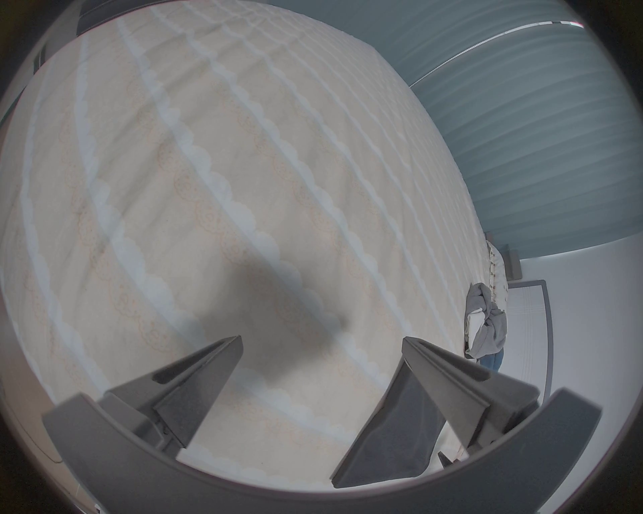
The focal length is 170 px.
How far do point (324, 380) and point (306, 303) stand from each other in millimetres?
73

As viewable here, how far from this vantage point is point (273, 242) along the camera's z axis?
12.9 centimetres

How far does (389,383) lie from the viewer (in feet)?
0.589

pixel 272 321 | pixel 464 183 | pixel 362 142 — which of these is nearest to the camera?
pixel 272 321

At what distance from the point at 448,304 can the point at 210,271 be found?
1.351 feet

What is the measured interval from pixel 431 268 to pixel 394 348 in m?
0.164

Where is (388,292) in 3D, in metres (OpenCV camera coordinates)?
(0.081, 0.042, 0.197)

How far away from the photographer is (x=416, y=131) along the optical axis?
41.2 centimetres

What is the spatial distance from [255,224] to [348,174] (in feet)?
0.417

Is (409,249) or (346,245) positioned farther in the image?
(409,249)

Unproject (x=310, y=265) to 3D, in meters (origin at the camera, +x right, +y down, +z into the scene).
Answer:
(-0.009, 0.007, 0.144)

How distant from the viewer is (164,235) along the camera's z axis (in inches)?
3.44

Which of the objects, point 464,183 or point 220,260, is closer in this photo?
point 220,260

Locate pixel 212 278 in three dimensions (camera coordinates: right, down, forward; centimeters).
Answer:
(-7.0, 1.4, 10.2)

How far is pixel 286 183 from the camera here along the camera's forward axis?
14.3 centimetres

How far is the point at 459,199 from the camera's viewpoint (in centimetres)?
56.0

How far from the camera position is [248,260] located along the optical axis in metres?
0.117

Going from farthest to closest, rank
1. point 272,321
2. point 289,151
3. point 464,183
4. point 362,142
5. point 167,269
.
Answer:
point 464,183
point 362,142
point 289,151
point 272,321
point 167,269

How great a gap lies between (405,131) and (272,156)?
396 mm

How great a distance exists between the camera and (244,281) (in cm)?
11.4

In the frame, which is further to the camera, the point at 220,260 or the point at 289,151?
the point at 289,151

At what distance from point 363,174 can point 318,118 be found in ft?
0.296

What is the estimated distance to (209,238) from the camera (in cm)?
10.4
